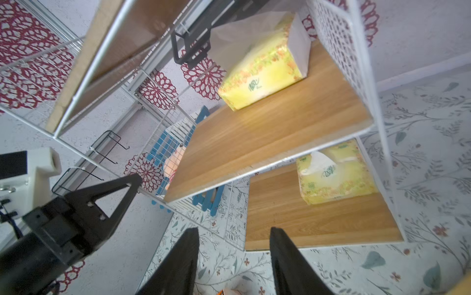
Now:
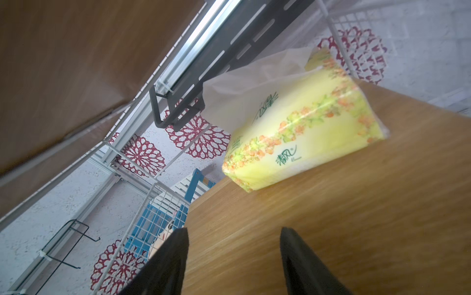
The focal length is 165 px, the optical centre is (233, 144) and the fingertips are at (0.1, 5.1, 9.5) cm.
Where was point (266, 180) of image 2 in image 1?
[243, 101]
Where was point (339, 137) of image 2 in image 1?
[279, 74]
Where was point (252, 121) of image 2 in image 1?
[238, 61]
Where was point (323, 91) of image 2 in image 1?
[274, 45]
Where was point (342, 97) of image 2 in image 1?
[279, 50]
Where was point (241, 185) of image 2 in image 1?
[229, 105]
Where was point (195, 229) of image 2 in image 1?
[199, 136]
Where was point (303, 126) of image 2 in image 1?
[262, 65]
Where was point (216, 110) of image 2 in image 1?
[218, 51]
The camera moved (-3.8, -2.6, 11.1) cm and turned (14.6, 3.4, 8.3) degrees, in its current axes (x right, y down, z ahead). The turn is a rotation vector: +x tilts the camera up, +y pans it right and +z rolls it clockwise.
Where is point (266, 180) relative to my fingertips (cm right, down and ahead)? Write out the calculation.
Match in image 1: (243, 101)
Lens distortion: small
With the camera's turn undone = (243, 101) rotated by (-14.6, -3.4, -8.3) degrees = (230, 144)
Parallax in x = 230 - 266 = -36 px
Pixels from centre = 230 - 233 = -3 px
Depth = (focal length * move right - pixels from centre * move ahead) / parallax = (165 * (-3.8) - (-3) * 11.1) / (-36) = (-627 - (-33.3)) / (-36) = -593.7 / (-36) = 16.5 cm
Right of the camera: about 3.3 cm
Down from the camera: about 3.3 cm
Offset = (right, down, depth) - fingertips = (3.3, 3.3, 16.5) - (0.1, 5.1, 9.5) = (3.2, -1.8, 7.0) cm
Between the fingers? no
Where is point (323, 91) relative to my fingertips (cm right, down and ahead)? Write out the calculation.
Match in image 1: (274, 45)
Lens distortion: small
With the camera's turn undone = (274, 45) rotated by (-14.6, -3.4, -8.3) degrees = (250, 93)
Parallax in x = 250 - 323 = -73 px
Pixels from centre = 250 - 233 = 17 px
Depth = (focal length * move right - pixels from centre * move ahead) / parallax = (165 * (-3.8) - 17 * 11.1) / (-73) = (-627 - 188.7) / (-73) = -815.7 / (-73) = 11.2 cm
Right of the camera: about 6.1 cm
Down from the camera: about -3.4 cm
Offset = (right, down, depth) - fingertips = (6.1, -3.4, 11.2) - (0.1, 5.1, 9.5) = (6.0, -8.5, 1.7) cm
Between the fingers? no
